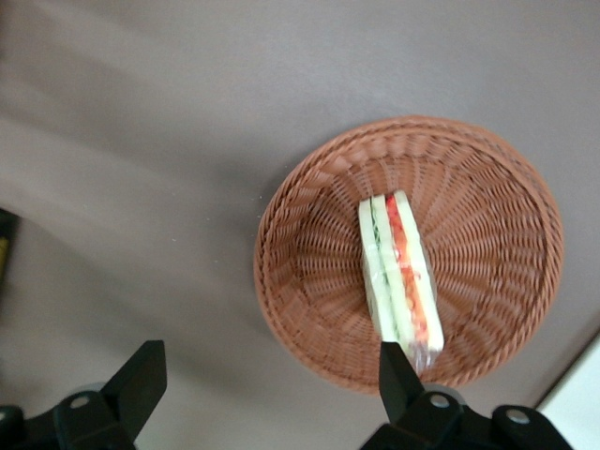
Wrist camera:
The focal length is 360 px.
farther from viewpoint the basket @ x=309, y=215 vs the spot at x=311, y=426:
The spot at x=311, y=426
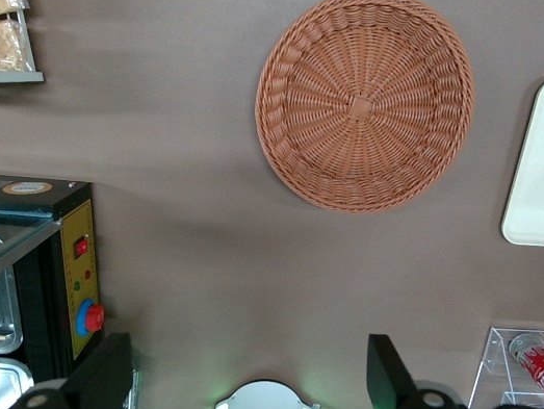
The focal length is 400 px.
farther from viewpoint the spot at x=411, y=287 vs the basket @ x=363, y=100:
The spot at x=411, y=287
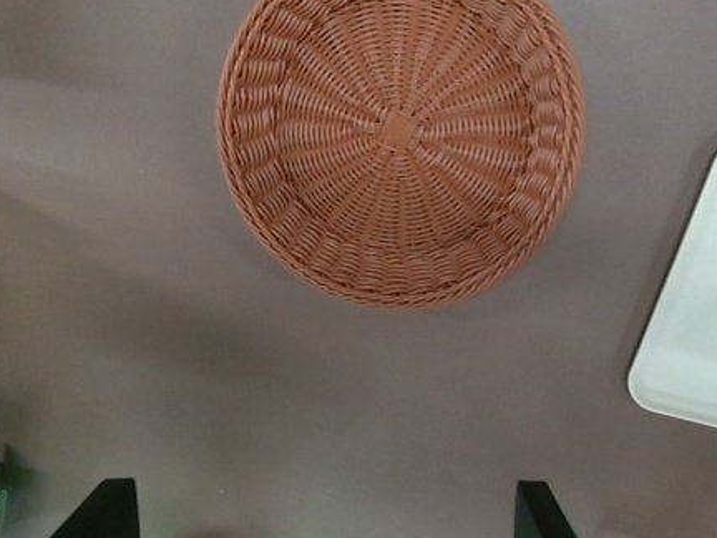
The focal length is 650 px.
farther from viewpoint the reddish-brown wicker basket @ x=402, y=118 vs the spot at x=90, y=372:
The spot at x=90, y=372
